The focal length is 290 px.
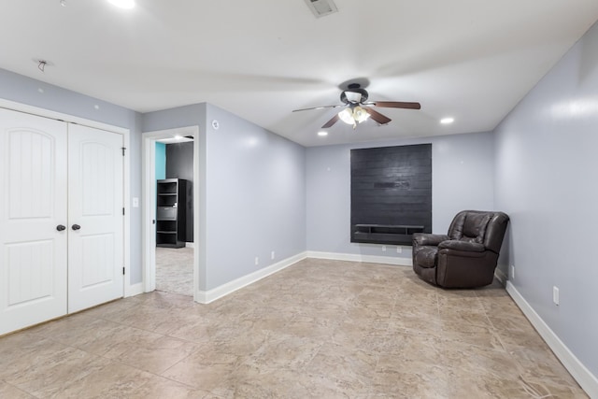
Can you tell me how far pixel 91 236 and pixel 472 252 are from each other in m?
4.79

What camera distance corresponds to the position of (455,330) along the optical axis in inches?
110

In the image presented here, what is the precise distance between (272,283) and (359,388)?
2545 millimetres

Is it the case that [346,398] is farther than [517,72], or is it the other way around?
[517,72]

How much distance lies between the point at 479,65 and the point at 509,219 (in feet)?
7.72

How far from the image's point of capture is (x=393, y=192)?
5582mm

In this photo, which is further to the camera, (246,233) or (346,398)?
(246,233)

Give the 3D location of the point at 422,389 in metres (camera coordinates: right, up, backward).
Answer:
(0.83, -1.26, -1.92)

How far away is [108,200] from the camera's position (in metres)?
3.54

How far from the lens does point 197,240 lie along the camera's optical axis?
356cm

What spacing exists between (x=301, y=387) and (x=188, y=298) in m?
2.27

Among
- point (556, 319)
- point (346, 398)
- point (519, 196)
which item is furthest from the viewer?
point (519, 196)

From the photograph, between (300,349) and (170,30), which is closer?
(170,30)

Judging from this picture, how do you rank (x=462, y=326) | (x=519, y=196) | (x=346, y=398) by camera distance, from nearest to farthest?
(x=346, y=398) → (x=462, y=326) → (x=519, y=196)

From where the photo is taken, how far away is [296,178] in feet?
19.5

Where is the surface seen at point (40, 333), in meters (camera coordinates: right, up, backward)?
(-2.43, -1.26, -2.72)

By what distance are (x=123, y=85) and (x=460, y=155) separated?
5.23 meters

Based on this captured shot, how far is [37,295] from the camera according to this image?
2879mm

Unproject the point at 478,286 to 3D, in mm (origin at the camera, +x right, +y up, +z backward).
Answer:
(2509, -1212, -4023)

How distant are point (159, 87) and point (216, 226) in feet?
5.57

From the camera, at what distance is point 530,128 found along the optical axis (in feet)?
10.2

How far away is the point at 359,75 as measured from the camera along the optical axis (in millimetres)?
2727

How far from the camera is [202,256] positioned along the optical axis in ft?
11.6
